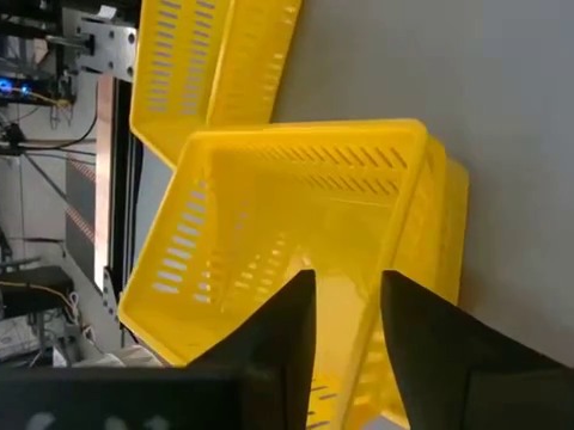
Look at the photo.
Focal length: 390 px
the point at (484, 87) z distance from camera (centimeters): 16.6
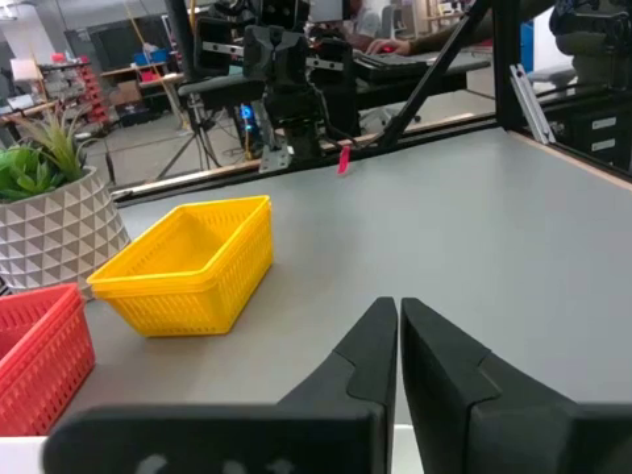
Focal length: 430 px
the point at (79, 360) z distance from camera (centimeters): 39.6
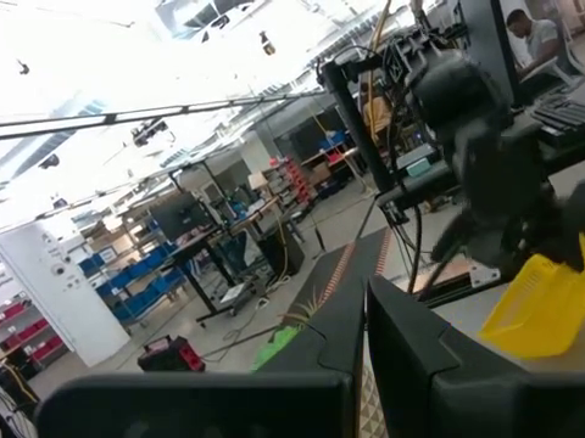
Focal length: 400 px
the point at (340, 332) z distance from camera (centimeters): 7.0
